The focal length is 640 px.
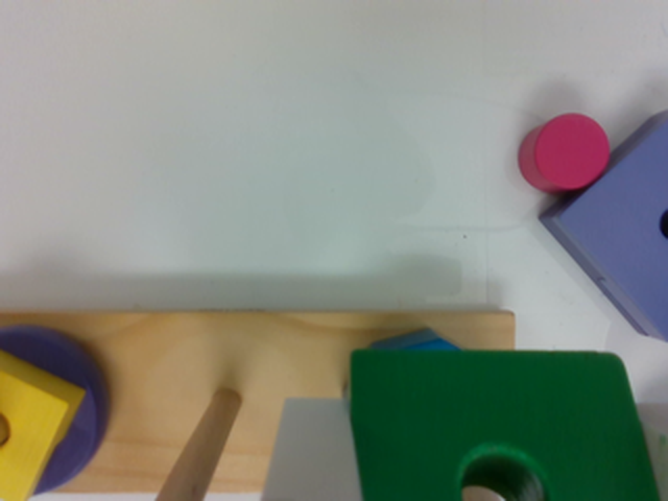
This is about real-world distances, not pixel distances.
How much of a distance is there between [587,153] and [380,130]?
0.097 metres

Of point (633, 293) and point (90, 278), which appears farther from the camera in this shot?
point (90, 278)

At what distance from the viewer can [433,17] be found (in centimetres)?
31.7

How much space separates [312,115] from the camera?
0.317m

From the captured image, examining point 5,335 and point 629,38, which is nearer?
point 5,335

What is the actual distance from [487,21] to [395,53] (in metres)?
0.048

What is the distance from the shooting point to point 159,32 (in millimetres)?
315

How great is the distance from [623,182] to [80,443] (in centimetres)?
27.1

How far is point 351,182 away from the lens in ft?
1.046

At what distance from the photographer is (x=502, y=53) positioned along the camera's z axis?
1.044 feet

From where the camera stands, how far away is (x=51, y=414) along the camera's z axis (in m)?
0.265

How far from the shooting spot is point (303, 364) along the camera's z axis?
30.4 centimetres

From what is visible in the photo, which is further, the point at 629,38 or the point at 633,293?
the point at 629,38

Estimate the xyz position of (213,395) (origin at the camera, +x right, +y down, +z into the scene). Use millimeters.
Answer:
(-57, 68, 299)

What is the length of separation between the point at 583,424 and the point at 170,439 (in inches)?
9.39

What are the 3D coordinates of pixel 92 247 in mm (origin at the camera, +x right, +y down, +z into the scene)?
(-119, -1, 317)

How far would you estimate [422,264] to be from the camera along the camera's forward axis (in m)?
0.321

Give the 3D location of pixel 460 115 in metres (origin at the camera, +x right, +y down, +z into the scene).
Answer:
(0.062, -0.066, 0.319)

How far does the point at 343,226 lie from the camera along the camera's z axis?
31.9cm

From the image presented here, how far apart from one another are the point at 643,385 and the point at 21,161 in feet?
1.075

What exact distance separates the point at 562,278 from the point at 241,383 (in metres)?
0.167
